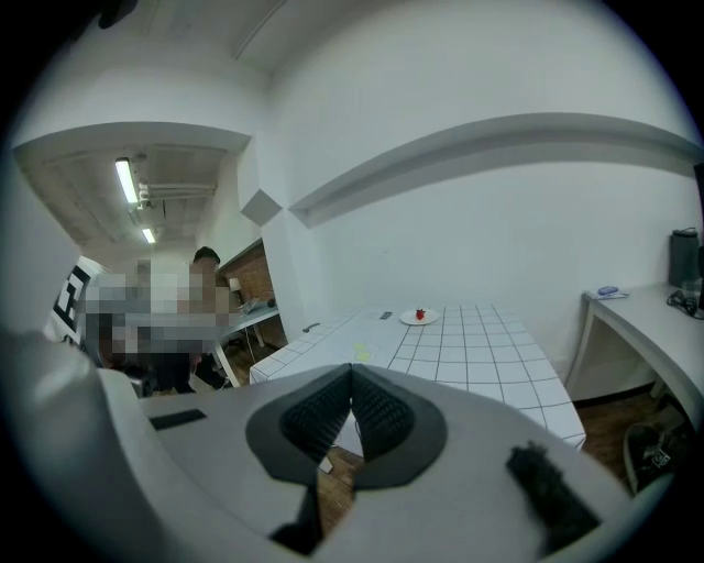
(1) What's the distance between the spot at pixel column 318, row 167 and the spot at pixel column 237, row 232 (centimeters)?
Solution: 152 cm
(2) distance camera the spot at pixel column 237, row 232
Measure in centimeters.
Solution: 172 cm
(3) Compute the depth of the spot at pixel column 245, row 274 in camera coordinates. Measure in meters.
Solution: 2.08 m
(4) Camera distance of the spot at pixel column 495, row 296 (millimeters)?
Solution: 609 mm
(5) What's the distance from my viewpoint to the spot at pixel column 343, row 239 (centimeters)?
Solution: 101 cm
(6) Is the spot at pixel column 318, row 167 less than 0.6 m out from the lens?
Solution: no
